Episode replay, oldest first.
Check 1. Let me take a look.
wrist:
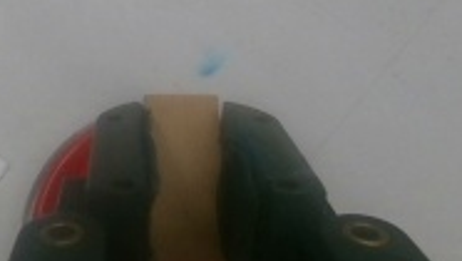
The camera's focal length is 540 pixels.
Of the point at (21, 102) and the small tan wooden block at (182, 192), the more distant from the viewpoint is the point at (21, 102).
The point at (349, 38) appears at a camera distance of 21.1 centimetres.
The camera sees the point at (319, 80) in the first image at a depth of 19.9 centimetres.
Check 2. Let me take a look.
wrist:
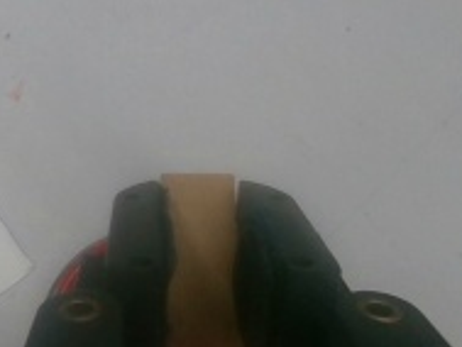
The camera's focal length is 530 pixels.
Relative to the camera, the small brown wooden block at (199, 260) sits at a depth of 10.2 centimetres.
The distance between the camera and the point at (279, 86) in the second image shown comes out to 26.2 centimetres.
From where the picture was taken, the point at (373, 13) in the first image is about 21.9 centimetres away.
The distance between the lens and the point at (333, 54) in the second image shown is 28.1 centimetres.
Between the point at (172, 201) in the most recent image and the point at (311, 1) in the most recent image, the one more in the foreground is the point at (172, 201) in the most recent image.
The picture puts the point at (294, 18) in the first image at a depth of 20.9 centimetres.
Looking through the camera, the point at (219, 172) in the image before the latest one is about 10.2 centimetres away.
